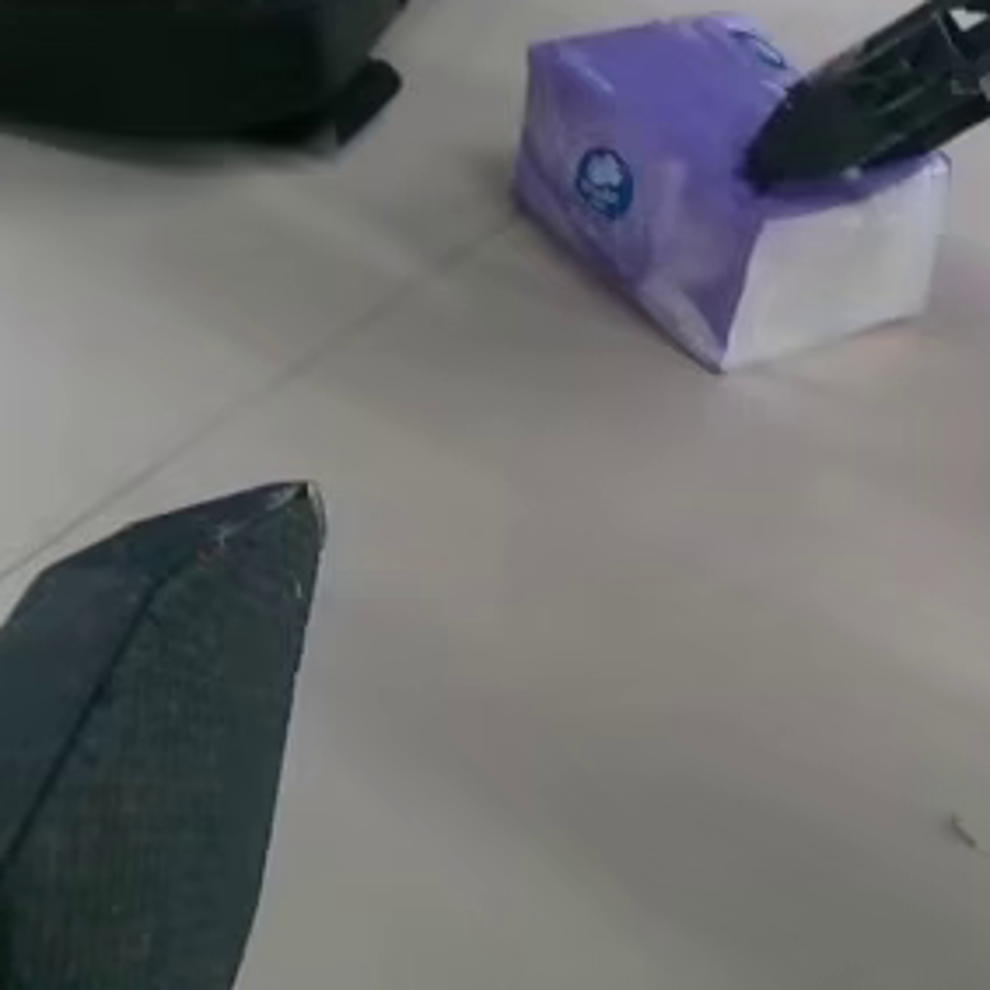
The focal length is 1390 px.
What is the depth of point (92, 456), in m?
0.33
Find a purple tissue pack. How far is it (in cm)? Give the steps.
Pixel: (645, 117)
Edge pixels: (532, 58), (902, 316)
Apparent size = sqrt((902 - 532)^2 + (316 - 58)^2) = 451 px
Physical size ≈ 13.6 cm
Distance = focal length * physical size / apparent size = 1390 * 13.6 / 451 = 41.9 cm
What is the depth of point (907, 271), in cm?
41.6
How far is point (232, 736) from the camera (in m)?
0.08
